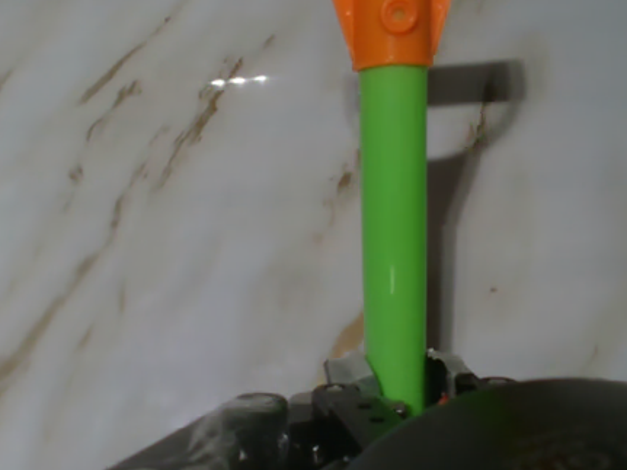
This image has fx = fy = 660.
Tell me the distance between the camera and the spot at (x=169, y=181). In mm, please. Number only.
340
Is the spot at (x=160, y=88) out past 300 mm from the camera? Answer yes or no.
Yes
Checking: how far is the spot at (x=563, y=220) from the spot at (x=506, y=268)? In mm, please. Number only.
37
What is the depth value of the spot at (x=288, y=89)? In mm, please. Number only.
356
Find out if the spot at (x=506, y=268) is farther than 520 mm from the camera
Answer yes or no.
No
